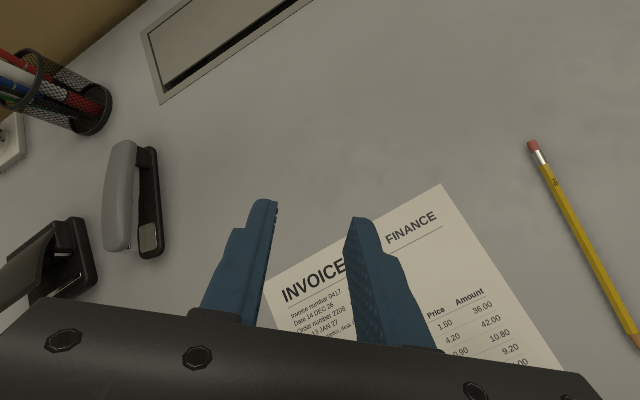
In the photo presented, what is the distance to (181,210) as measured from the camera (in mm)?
403

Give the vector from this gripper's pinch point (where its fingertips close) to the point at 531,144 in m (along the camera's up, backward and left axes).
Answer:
(0.060, -0.123, -0.183)

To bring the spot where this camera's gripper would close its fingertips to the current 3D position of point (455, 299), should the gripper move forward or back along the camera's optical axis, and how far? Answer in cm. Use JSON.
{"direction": "forward", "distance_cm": 12.8}

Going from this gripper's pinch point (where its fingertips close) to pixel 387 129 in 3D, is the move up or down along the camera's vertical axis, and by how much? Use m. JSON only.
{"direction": "up", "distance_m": 0.084}

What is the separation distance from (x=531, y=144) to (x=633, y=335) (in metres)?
0.156

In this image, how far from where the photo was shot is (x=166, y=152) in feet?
1.409

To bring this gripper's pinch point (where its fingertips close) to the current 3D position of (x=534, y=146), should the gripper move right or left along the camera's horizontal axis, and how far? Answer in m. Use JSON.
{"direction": "right", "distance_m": 0.185}

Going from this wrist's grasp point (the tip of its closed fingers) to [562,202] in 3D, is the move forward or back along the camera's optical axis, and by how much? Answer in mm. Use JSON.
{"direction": "forward", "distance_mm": 108}

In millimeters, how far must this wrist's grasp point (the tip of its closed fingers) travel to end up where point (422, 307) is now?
185

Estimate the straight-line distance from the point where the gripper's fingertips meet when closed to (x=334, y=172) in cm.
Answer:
19.4

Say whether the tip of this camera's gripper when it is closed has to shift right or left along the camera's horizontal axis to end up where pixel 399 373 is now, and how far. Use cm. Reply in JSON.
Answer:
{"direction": "right", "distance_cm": 1.9}

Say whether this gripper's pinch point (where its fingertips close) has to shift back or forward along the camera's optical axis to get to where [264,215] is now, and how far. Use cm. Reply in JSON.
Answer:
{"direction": "back", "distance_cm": 2.3}

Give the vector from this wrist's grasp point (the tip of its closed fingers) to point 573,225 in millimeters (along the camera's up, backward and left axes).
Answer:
(-7, -103, -203)

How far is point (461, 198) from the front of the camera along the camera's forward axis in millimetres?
293

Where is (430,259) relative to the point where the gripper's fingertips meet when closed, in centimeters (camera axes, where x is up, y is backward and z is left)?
(-4.1, -14.1, -10.4)

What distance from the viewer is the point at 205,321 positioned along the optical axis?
0.061 m

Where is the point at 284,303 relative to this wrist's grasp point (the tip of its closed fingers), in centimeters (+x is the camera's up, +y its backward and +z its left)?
(-9.4, -18.2, 3.3)

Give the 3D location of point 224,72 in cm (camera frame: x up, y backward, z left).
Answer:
(16.5, -41.9, 12.3)
